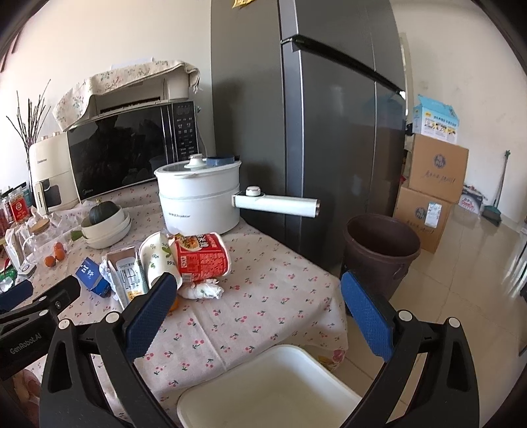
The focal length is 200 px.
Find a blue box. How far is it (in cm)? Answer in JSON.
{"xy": [91, 273], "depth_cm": 30.0}
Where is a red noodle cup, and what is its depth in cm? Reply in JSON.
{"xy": [201, 255], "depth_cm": 30.9}
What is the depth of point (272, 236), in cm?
70.7
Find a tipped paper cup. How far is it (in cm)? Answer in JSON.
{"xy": [158, 258], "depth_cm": 26.7}
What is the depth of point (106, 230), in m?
0.438
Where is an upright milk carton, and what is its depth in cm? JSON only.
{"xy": [130, 278], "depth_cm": 24.7}
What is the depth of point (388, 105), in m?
0.657
